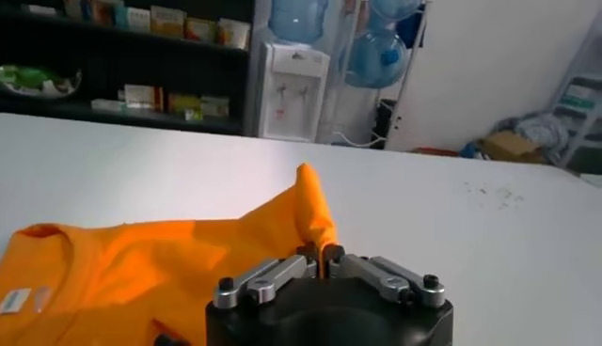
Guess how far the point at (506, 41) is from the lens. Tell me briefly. That's 6.4 feet.
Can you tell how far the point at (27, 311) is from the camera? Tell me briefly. Approximately 0.7 feet.
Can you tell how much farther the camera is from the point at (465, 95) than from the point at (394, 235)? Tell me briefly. About 5.6 feet.
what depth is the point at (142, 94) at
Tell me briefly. About 5.2 feet.
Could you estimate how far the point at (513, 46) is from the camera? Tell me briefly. Depth: 6.5 feet.
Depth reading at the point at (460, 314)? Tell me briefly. I'd say 0.9 feet.
